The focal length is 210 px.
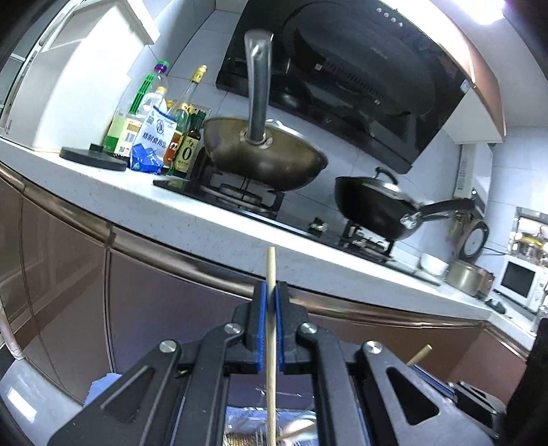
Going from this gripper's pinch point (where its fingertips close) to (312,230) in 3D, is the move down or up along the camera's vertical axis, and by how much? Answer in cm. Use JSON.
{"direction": "up", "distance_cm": 3.6}

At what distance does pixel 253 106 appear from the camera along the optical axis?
10.59 inches

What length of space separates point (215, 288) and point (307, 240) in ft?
0.466

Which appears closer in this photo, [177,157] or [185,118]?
[185,118]

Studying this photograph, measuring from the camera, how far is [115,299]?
22.2cm

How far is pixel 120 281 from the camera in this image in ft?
0.715

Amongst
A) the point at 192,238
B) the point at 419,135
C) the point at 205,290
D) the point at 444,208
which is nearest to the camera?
the point at 192,238

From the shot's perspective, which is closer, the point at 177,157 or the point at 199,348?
the point at 199,348

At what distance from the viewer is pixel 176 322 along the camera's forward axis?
0.790ft

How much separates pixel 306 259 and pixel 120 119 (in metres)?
0.477

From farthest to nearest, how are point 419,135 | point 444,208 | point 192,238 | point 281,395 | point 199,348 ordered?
point 419,135 → point 444,208 → point 281,395 → point 192,238 → point 199,348

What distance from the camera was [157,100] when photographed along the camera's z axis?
39.1 centimetres

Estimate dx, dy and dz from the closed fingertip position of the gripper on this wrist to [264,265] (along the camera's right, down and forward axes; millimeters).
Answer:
(-8, 3, 99)

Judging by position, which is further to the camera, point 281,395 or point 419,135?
point 419,135

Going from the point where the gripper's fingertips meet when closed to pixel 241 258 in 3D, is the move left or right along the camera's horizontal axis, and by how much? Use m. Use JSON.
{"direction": "left", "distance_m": 0.032}

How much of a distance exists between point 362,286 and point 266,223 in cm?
16.2

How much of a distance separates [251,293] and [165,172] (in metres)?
0.438

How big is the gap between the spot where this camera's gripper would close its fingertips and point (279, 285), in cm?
1.1

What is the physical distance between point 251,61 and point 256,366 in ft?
0.842

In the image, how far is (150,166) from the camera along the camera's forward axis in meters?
0.421

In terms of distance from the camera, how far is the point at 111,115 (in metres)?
0.333

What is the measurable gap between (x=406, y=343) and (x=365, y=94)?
759mm

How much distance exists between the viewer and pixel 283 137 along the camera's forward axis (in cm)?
35.8

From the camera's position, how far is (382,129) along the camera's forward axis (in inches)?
26.42

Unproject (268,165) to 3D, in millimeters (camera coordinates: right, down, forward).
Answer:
(-7, -134, 420)

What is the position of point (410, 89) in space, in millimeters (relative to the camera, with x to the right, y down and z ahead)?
(439, -447, 442)

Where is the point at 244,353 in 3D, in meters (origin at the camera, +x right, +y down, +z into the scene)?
(-0.010, 0.047, 0.070)
